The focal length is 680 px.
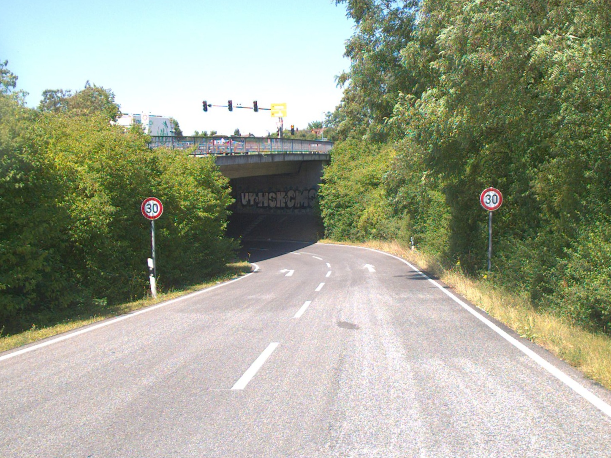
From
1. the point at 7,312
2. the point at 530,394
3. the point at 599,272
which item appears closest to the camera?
the point at 530,394

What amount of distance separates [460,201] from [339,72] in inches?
216

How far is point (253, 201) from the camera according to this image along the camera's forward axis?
6456 cm

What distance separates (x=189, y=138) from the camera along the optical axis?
3407 centimetres

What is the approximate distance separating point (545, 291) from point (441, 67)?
6417 mm

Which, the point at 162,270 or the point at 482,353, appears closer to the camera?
the point at 482,353

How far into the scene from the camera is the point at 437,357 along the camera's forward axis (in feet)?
27.2

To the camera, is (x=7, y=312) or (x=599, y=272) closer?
(x=599, y=272)

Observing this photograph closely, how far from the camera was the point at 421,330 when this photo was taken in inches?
419

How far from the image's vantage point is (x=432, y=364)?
7.84 metres

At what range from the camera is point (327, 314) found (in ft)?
42.7

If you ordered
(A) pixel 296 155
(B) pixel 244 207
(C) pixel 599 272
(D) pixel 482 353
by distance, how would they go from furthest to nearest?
(B) pixel 244 207
(A) pixel 296 155
(C) pixel 599 272
(D) pixel 482 353

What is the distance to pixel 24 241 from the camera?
41.7ft

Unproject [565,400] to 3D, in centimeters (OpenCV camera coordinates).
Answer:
(234, 147, 603)

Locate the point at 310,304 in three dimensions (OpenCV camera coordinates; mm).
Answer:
(102, 1573, 14995)

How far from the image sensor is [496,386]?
22.2ft

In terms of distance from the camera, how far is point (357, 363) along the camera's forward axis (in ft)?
26.4

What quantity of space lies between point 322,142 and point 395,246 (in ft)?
75.7

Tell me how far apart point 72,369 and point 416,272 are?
17.6 m

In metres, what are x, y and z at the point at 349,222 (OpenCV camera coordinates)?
(3.17, -0.45, 48.93)

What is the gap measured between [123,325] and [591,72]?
8502mm

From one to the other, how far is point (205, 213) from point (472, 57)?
15199 millimetres

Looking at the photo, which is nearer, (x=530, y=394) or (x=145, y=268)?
(x=530, y=394)
